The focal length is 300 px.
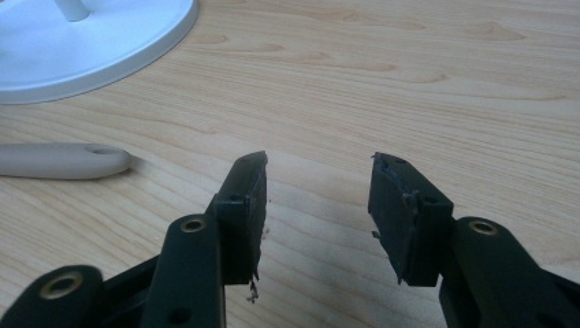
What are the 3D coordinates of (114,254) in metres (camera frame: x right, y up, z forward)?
(-0.080, -0.041, 0.135)

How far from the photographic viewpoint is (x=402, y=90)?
18.6 cm

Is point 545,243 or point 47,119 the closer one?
point 545,243

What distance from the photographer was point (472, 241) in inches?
2.54

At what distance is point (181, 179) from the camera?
158 millimetres

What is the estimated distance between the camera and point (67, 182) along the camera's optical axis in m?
0.16

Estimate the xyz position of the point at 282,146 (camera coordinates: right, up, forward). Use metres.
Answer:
(-0.003, 0.010, 0.166)

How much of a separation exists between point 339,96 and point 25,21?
29.5 cm

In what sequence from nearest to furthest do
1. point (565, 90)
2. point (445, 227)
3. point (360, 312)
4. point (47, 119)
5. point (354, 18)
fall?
point (445, 227) → point (360, 312) → point (565, 90) → point (47, 119) → point (354, 18)

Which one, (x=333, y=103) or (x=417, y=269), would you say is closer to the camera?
(x=417, y=269)

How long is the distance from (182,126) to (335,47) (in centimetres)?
12.5

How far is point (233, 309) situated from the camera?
11.7cm

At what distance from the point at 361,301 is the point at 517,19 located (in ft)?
0.80

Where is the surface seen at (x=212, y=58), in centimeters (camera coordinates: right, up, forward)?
(-5.8, 8.1, 22.4)

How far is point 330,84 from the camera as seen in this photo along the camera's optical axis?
19.5 cm

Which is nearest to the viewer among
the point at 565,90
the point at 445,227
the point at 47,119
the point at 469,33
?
the point at 445,227

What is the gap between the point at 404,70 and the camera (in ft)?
0.65

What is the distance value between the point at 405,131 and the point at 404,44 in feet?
0.29

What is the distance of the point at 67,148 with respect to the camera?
0.15 meters

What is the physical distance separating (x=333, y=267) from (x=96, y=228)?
0.12 m

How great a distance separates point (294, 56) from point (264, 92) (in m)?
0.04

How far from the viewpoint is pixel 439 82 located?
188 mm

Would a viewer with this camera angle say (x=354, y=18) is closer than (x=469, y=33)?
No
